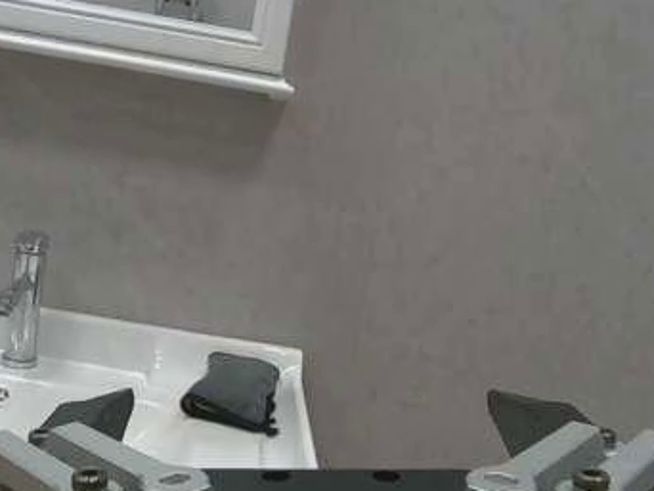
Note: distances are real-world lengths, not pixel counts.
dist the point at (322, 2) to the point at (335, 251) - 13.9 inches
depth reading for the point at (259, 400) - 38.1 inches
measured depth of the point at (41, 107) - 40.5 inches
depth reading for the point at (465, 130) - 43.0 inches
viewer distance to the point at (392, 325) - 44.1 inches
